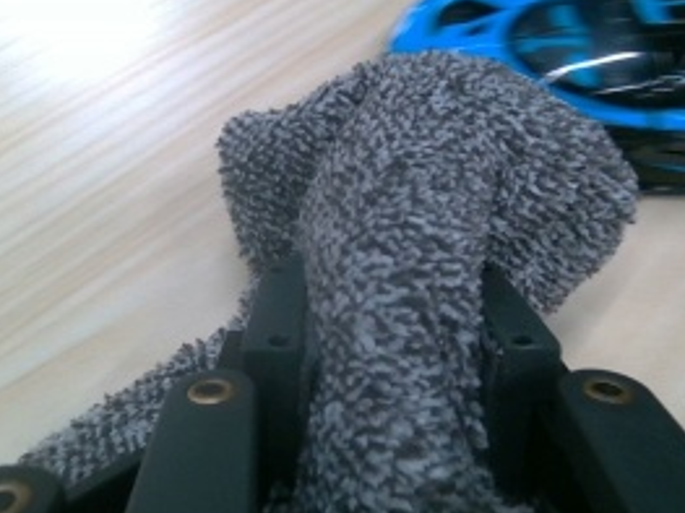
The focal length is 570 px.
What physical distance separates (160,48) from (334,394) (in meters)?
0.146

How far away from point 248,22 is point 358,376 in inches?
5.89

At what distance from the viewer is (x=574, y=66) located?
0.471 feet

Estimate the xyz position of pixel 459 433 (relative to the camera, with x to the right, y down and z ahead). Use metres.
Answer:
(0.014, 0.021, 0.067)

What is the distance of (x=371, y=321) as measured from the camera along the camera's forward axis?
0.233 feet

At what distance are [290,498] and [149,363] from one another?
0.226 ft

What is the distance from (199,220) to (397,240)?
0.273 ft

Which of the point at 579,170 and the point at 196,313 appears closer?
the point at 579,170

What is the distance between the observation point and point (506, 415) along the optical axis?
0.070m

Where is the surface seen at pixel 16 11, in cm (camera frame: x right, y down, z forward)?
(-10.6, -7.9, 18.0)

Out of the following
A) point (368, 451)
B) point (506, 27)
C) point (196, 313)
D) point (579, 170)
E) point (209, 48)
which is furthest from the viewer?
point (209, 48)

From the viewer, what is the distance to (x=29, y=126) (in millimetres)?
158

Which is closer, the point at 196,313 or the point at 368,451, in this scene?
the point at 368,451

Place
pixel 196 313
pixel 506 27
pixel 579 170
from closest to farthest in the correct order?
pixel 579 170, pixel 196 313, pixel 506 27

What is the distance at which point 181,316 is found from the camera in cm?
13.2

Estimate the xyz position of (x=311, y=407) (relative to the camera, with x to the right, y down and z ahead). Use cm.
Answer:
(-0.4, 1.9, 7.1)

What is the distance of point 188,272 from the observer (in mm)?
138

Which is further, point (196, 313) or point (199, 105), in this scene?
point (199, 105)

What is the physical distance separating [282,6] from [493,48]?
0.076 meters

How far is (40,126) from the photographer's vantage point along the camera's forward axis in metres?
0.158

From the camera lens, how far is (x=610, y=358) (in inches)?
5.21

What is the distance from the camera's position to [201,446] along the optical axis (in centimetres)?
5.9

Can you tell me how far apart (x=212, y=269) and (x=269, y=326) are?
0.216 ft
